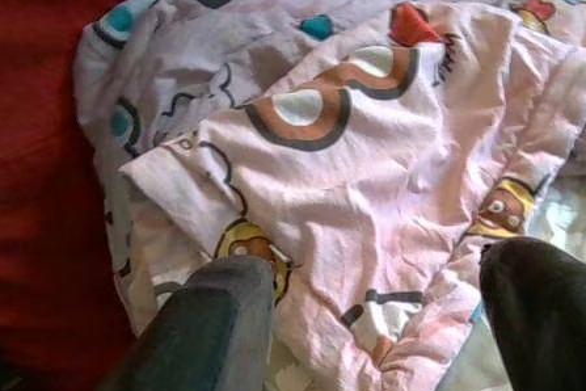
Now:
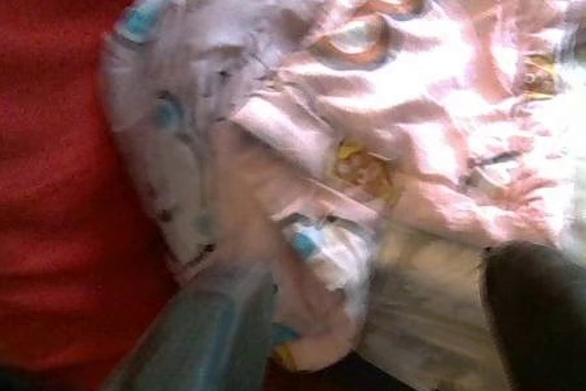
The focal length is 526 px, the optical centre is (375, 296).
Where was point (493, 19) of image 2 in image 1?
[487, 122]
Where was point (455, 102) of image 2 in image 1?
[394, 211]
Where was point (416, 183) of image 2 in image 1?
[304, 294]
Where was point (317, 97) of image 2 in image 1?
[235, 166]
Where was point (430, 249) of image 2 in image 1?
[292, 372]
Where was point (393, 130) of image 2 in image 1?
[301, 227]
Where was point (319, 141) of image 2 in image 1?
[221, 214]
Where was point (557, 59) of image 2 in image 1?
[542, 192]
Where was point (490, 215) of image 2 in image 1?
[357, 367]
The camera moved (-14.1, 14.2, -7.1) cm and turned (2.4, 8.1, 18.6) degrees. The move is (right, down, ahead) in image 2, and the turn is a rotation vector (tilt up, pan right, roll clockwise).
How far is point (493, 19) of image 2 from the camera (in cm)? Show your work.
Match in image 1: (487, 122)
Lens distortion: small
Without the rotation = (487, 122) rotated by (-2.4, -8.1, -18.6) degrees = (356, 134)
Parallax in x = 356 − 493 = -137 px
Pixels from centre = 356 − 375 = -19 px
Depth = (focal length × move right − pixels from centre × move ahead) / parallax = (526 × (-14.1) − (-19) × (-7.1)) / (-137) = (-7416.6 − 134.9) / (-137) = -7551.5 / (-137) = 55.1 cm
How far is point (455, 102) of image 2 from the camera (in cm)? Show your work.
Match in image 1: (394, 211)
Lens distortion: small
Without the rotation = (394, 211) rotated by (-2.4, -8.1, -18.6) degrees = (296, 243)
Parallax in x = 296 − 455 = -159 px
Pixels from centre = 296 − 375 = -79 px
Depth = (focal length × move right − pixels from centre × move ahead) / parallax = (526 × (-14.1) − (-79) × (-7.1)) / (-159) = (-7416.6 − 560.9) / (-159) = -7977.5 / (-159) = 50.2 cm
